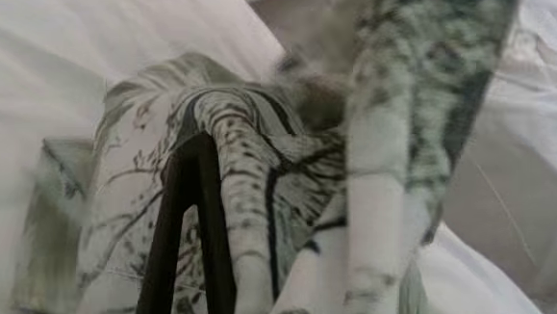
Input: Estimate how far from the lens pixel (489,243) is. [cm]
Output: 111 centimeters.
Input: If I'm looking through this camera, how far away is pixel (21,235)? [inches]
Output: 14 inches.
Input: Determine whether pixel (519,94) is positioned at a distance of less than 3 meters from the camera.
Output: Yes.
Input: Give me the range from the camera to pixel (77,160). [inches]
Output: 14 inches.
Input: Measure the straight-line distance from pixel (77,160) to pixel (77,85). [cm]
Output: 11 centimeters.
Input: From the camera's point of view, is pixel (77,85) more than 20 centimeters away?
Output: Yes.
